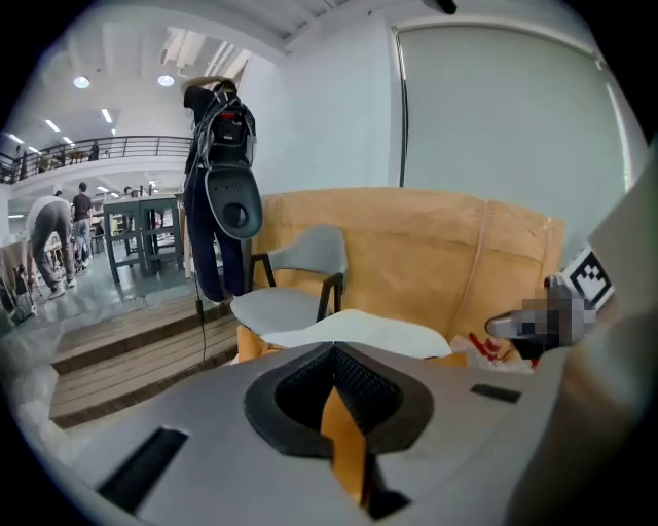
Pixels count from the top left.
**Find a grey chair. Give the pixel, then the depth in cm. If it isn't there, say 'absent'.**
298,277, 109.5 cm

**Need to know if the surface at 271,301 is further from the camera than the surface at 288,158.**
Nope

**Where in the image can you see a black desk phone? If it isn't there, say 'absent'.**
absent

